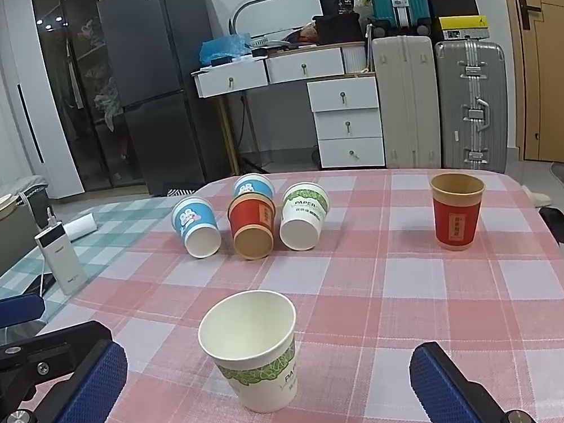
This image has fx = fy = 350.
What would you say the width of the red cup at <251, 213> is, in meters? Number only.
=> 0.061
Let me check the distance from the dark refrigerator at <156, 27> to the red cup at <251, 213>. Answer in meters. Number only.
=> 1.824
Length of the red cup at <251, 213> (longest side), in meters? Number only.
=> 0.102
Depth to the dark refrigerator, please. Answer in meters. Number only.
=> 1.649
